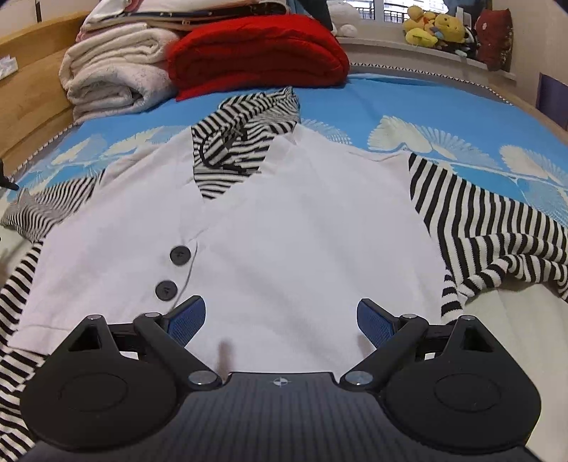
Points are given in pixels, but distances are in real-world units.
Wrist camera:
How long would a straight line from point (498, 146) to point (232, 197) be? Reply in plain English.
Measured point to point, point (498, 146) and point (232, 197) are 54.5 cm apart.
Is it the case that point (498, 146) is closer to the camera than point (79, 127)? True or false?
True
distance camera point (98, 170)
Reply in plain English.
Point (98, 170) has a depth from the camera of 45.8 cm.
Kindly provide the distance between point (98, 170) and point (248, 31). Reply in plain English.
The real-world distance between point (98, 170) and point (248, 31) is approximately 55.1 cm.
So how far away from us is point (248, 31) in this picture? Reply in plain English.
In this image, the depth of point (248, 31) is roughly 58.9 cm.
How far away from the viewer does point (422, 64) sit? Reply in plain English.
The image puts point (422, 64) at a depth of 92.7 cm.
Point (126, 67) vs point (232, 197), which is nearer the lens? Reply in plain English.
Comparing how far point (126, 67) and point (232, 197) are from the camera, the nearer is point (232, 197).
